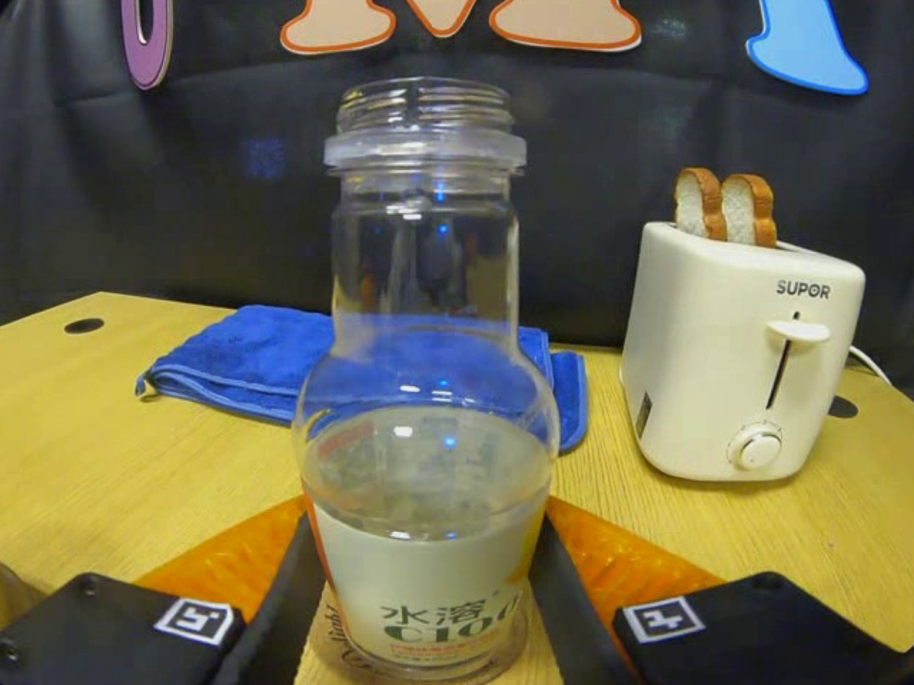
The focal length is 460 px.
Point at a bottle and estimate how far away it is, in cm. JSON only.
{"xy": [428, 414], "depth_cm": 8.7}
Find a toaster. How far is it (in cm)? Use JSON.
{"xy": [740, 309], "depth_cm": 19.9}
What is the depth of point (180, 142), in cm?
48.3
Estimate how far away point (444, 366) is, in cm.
8.9
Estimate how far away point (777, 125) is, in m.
0.333
